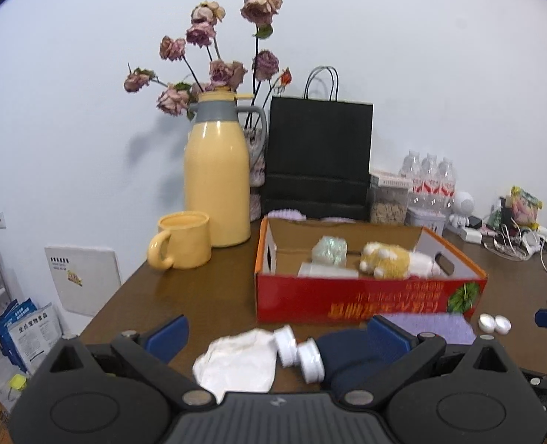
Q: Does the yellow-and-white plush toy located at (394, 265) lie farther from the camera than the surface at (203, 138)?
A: No
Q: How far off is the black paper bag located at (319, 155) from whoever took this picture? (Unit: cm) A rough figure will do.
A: 66 cm
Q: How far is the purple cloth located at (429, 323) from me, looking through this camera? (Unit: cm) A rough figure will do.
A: 29 cm
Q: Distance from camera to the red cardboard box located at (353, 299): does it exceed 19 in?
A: No
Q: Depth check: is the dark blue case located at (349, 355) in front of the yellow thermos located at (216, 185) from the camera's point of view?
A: Yes
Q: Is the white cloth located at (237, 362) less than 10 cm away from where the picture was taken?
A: No
